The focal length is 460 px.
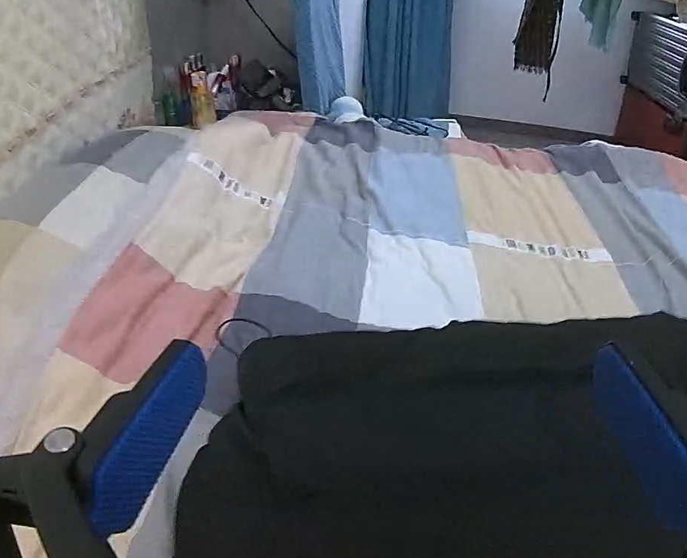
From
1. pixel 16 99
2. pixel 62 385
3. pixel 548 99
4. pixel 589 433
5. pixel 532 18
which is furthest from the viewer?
pixel 548 99

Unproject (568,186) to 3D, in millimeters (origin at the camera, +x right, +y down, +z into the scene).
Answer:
(417, -165, 773)

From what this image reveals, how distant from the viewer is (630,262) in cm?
62.3

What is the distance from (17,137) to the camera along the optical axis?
0.600m

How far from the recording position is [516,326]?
1.205 feet

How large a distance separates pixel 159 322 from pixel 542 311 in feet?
1.605

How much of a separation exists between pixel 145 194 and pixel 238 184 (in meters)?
0.166

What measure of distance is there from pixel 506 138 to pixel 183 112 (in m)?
1.582

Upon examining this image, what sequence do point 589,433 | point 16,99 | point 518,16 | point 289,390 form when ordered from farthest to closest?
1. point 518,16
2. point 16,99
3. point 289,390
4. point 589,433

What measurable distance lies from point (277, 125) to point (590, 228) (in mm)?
659

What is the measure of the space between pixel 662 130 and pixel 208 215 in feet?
6.255

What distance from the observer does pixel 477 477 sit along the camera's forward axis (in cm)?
26.0

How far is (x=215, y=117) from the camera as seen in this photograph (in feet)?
3.765

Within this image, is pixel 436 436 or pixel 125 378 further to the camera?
pixel 125 378

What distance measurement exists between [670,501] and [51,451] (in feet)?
0.365

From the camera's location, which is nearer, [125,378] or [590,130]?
[125,378]

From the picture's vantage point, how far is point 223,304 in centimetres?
57.4

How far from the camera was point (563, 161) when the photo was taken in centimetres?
82.8

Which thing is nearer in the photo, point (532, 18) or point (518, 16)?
point (532, 18)

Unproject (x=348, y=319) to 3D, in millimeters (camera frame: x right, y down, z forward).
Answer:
(5, 50, 565)

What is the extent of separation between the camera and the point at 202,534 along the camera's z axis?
0.806ft

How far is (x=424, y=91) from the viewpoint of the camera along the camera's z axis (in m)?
2.015

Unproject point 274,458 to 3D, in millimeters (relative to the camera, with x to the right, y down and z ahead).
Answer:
(-48, 122, 295)
